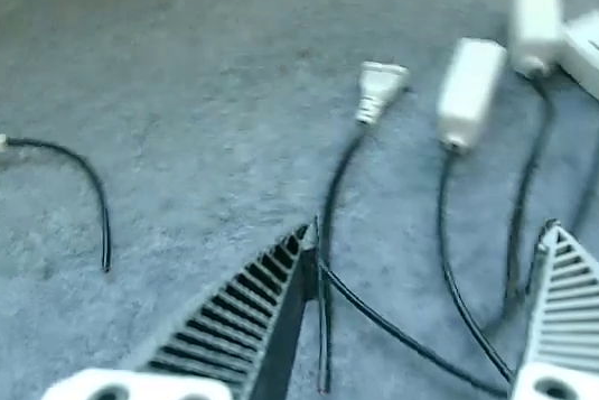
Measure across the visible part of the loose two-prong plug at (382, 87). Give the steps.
Real size ~ 2.8 cm
Edges: (379, 116), (385, 63)
Apparent size = sqrt((385 - 379)**2 + (116 - 63)**2) = 53 px
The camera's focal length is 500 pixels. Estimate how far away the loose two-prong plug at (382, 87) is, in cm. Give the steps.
Depth = focal length * real size / apparent size = 500 * 2.8 / 53 = 26.4 cm
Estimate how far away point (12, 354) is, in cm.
23.2
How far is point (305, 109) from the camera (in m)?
0.27
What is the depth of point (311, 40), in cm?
29.6
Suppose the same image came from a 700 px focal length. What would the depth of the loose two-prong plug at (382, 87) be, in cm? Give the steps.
Depth = focal length * real size / apparent size = 700 * 2.8 / 53 = 37.0 cm
